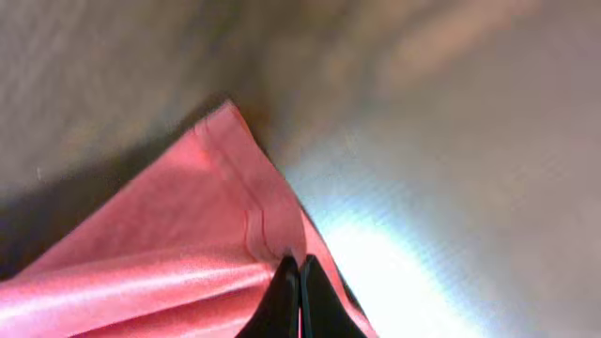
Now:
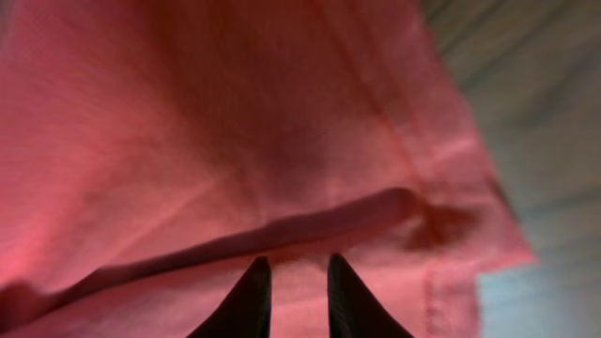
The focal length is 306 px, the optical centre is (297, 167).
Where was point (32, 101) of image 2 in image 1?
out of view
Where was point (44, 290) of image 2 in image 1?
out of view
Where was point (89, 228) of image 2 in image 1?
out of view
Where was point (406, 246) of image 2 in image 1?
out of view
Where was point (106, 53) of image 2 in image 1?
out of view
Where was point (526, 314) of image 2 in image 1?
out of view
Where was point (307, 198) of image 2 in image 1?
out of view
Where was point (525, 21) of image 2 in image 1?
out of view
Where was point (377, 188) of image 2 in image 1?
out of view
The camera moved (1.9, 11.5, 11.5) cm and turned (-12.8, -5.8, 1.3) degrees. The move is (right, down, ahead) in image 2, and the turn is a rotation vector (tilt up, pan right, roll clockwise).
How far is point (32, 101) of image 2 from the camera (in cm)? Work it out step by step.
In image 1: out of view, so can't triangulate
Estimated depth ~ 10.0 cm
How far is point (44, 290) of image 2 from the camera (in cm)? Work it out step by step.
In image 1: out of view, so can't triangulate
Estimated depth ~ 15.2 cm
